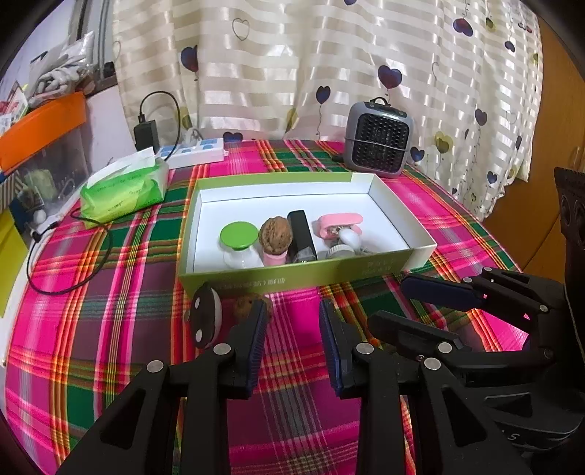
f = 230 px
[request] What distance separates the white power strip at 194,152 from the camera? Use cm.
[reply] 35.2 cm
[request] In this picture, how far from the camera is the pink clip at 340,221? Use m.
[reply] 0.229 m
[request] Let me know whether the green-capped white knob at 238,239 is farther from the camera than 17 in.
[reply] no
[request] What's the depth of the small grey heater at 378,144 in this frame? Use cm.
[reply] 33.8 cm
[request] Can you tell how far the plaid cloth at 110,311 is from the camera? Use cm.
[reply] 15.0 cm
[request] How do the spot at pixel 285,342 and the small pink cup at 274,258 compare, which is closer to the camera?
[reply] the spot at pixel 285,342
